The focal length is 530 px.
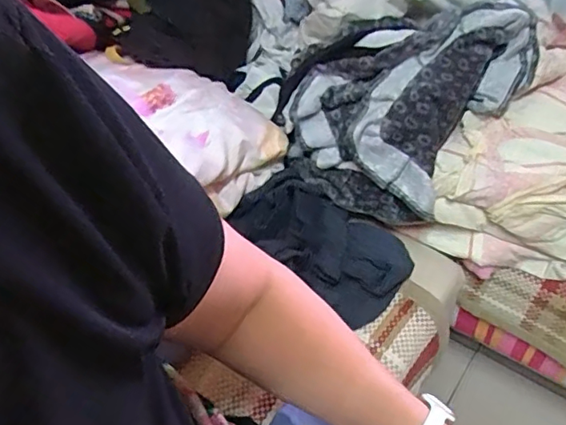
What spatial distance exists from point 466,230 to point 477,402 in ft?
1.721

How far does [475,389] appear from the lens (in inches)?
41.03

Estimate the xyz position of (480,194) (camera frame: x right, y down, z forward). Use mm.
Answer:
(253, -23, 658)

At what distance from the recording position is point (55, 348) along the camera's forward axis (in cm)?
23.0

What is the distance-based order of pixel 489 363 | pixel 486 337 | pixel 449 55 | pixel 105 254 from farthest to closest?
pixel 489 363 → pixel 486 337 → pixel 449 55 → pixel 105 254

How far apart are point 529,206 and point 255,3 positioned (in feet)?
1.929

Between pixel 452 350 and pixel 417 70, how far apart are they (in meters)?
0.635

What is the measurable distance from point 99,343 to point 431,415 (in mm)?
299

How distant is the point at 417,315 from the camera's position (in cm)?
65.2

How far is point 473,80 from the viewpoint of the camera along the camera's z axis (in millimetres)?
646

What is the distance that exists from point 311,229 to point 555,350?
410 millimetres

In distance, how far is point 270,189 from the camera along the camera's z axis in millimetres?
733

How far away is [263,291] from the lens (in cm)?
41.7

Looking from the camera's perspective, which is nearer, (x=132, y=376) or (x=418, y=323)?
(x=132, y=376)

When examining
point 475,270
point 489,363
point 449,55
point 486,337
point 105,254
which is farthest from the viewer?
point 489,363

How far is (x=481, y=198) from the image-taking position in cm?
66.0

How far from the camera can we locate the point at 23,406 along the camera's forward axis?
219mm

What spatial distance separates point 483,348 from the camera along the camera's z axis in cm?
102.1

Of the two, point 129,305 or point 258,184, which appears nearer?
point 129,305

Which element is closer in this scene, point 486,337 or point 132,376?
point 132,376

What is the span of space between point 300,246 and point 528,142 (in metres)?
0.327

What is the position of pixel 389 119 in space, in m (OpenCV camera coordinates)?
(0.132, -0.114, 0.651)

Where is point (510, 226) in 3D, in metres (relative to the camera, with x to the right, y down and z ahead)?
(0.295, 0.017, 0.661)
